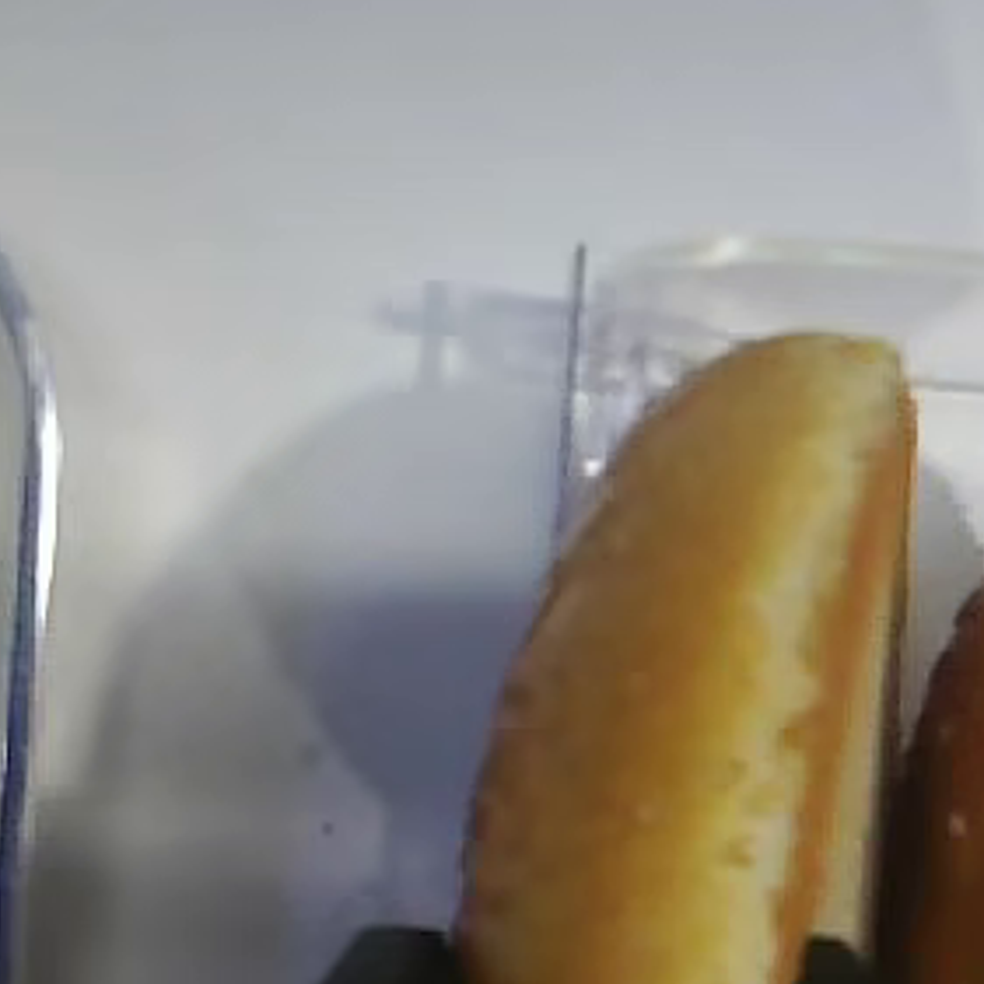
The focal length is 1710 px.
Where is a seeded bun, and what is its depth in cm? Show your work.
Location: (681, 772)
Edge pixels: (461, 915), (797, 963)
Apparent size = √((797 − 461)² + (963 − 915)²) = 339 px
Actual size ≈ 2.2 cm
Distance = focal length × actual size / apparent size = 1710 × 2.2 / 339 = 11.1 cm
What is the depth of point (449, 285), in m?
0.189
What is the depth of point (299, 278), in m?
0.187
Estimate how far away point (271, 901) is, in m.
0.191
